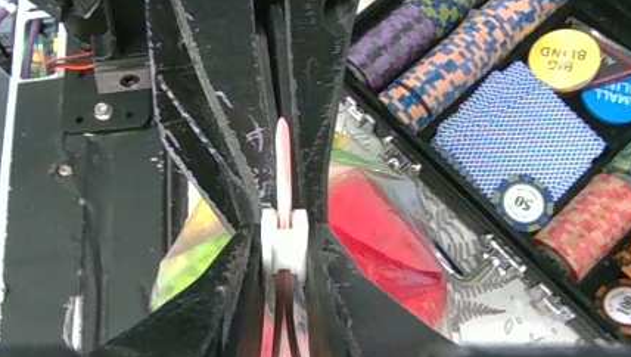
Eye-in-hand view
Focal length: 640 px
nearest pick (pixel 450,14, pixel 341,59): Pixel 341,59.
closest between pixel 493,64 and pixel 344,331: Pixel 344,331.
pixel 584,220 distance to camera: 421 mm.
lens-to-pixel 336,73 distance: 153 mm.
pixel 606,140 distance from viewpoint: 467 mm.
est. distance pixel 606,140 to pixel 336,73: 375 mm.
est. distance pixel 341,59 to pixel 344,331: 83 mm.
